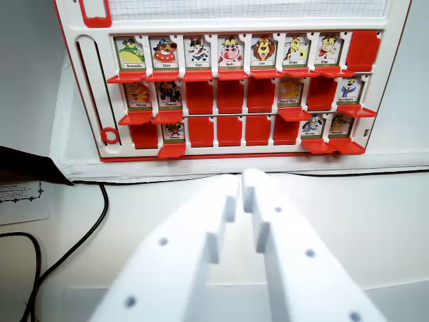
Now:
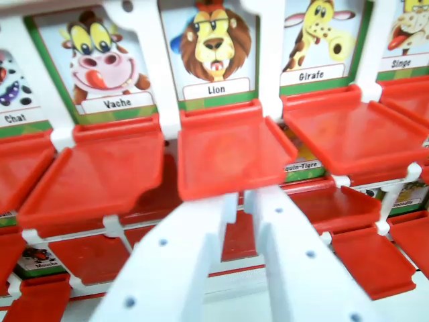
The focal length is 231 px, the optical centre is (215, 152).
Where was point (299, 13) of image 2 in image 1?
[289, 42]
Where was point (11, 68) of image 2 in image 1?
[205, 48]
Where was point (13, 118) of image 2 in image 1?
[198, 64]
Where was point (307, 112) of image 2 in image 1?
[290, 71]
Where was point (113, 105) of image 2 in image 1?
[228, 64]
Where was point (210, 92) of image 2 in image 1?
[259, 63]
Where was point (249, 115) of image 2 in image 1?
[271, 71]
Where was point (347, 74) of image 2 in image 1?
[305, 63]
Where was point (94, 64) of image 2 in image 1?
[228, 50]
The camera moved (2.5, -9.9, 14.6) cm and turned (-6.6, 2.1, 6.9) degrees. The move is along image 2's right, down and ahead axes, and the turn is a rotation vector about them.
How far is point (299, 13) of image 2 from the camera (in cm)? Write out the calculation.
In image 1: (289, 42)
Lens distortion: small
Corrected for the turn = (289, 42) rotated by (6.6, -2.1, -6.9) degrees = (268, 0)
Shift in x = 268 - 299 = -31 px
Pixels from centre = 268 - 215 = 53 px
Depth = (focal length * move right - pixels from centre * move ahead) / shift = (231 * 2.5 - 53 * 14.6) / (-31) = (577.5 - 773.8) / (-31) = -196.3 / (-31) = 6.3 cm
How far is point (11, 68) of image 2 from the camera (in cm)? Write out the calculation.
In image 1: (205, 48)
Lens distortion: small
Corrected for the turn = (205, 48) rotated by (6.6, -2.1, -6.9) degrees = (181, 16)
Shift in x = 181 - 11 = 170 px
Pixels from centre = 181 - 215 = -34 px
Depth = (focal length * move right - pixels from centre * move ahead) / shift = (231 * 2.5 - (-34) * 14.6) / 170 = (577.5 - (-496.4)) / 170 = 1073.9 / 170 = 6.3 cm
